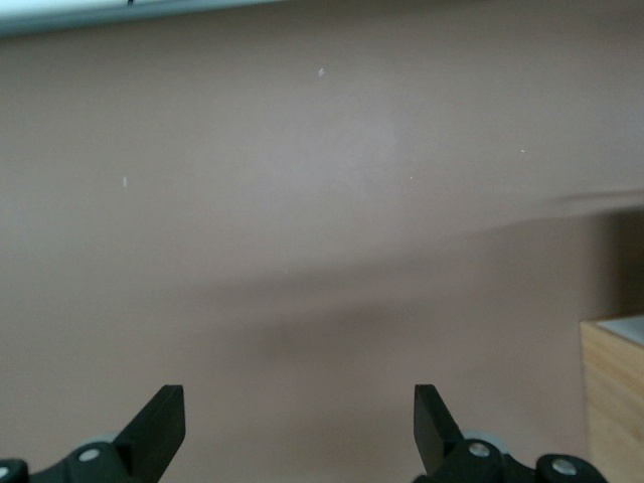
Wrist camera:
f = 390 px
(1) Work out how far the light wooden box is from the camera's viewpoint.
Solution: 52.4 centimetres
